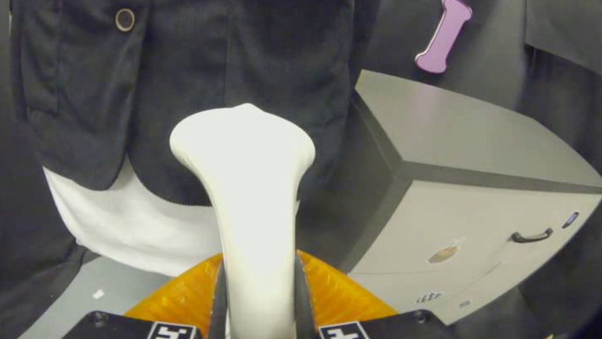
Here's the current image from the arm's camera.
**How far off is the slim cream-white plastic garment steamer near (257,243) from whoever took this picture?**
12.3 centimeters.

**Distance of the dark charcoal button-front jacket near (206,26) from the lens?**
17.0 centimeters.

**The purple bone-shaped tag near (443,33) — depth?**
62.2 centimeters.

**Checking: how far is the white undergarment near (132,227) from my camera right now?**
27.2 centimeters.

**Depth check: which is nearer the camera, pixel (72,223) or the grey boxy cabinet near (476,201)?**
The grey boxy cabinet near (476,201).

